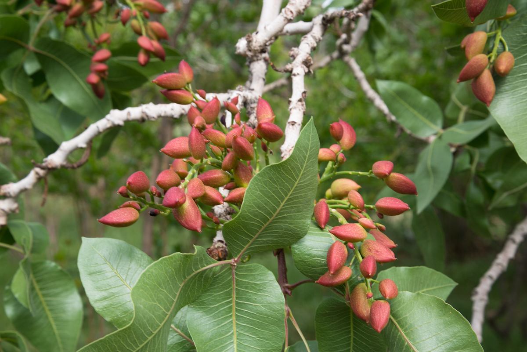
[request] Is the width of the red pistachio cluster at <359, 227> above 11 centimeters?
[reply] No
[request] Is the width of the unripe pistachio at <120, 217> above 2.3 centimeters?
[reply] No
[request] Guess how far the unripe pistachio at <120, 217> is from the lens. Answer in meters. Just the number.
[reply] 0.365
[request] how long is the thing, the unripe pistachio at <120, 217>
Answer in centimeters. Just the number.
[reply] 2.1
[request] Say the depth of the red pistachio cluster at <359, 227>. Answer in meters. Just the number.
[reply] 0.351
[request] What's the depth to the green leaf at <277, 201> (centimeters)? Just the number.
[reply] 34.3
